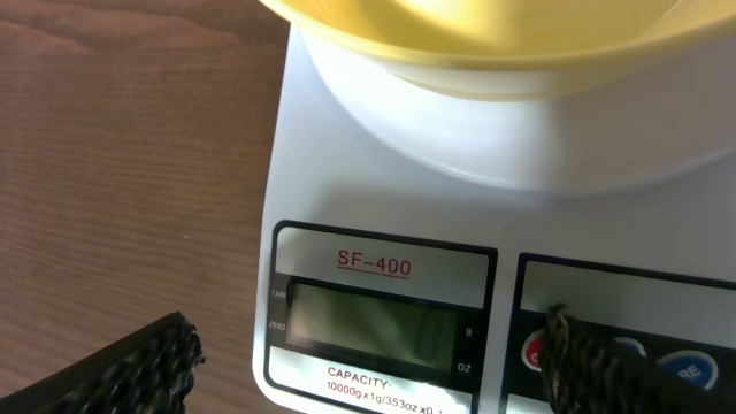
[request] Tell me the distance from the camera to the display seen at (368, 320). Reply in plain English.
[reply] Its depth is about 11.2 centimetres.
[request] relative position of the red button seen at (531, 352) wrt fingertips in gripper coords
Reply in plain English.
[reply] It's 4.4 centimetres to the right, 0.6 centimetres down and 0.2 centimetres forward.
